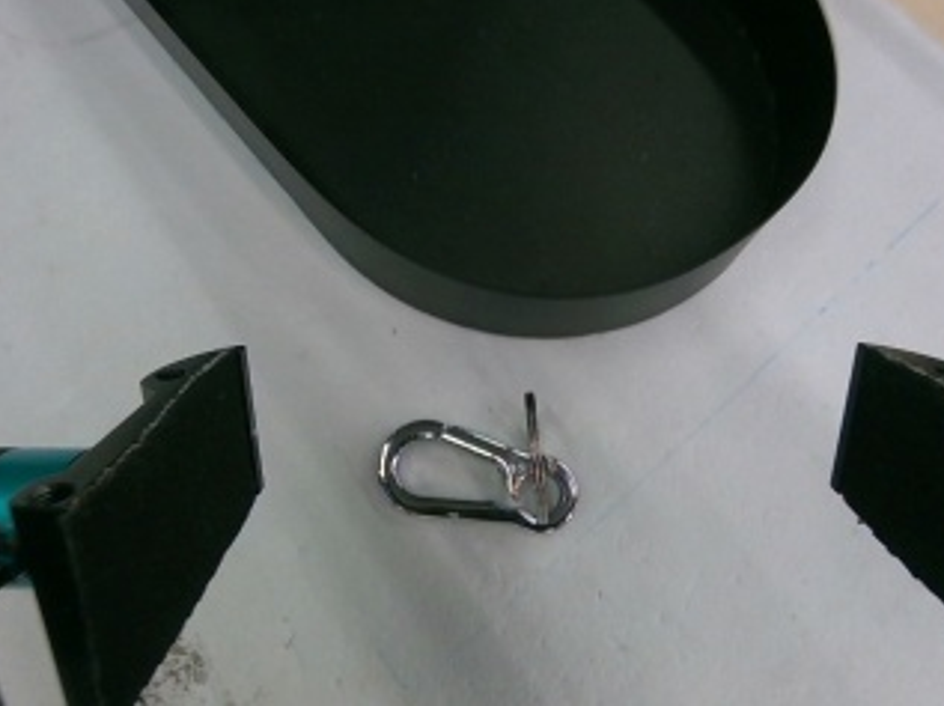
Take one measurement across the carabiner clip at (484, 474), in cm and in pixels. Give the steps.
True size: about 3.9 cm
Edges: (392, 497), (552, 459)
Size in pixels = sqrt((552 - 392)^2 + (497 - 459)^2) = 164 px
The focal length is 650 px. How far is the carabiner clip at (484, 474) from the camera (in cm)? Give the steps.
Depth = focal length * true size / size in pixels = 650 * 3.9 / 164 = 15.5 cm
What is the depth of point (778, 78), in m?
0.192
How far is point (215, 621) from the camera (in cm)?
14.6
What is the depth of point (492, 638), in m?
0.148
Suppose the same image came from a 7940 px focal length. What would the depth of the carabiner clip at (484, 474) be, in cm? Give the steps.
Depth = focal length * true size / size in pixels = 7940 * 3.9 / 164 = 188.8 cm
